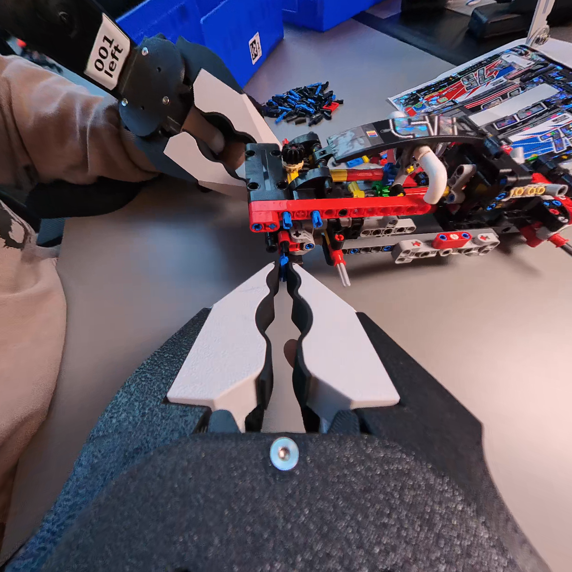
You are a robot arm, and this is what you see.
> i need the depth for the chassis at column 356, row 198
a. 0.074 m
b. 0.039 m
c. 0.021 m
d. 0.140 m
d
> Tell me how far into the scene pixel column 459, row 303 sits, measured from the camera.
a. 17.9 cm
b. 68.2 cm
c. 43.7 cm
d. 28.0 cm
a
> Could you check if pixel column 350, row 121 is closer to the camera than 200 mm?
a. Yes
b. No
b
